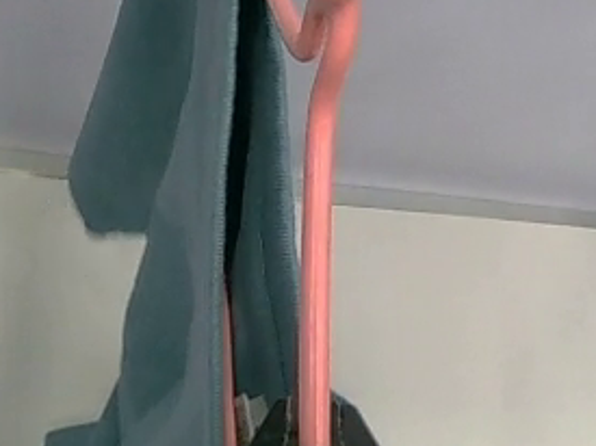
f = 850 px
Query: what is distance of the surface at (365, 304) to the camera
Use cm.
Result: 68.5 cm
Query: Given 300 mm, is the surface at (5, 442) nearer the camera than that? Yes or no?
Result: no
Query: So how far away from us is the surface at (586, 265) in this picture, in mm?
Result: 761 mm
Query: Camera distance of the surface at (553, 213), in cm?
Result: 79.6 cm
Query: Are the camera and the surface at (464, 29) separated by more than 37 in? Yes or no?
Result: no
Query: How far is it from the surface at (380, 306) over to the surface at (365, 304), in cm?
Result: 1.3 cm
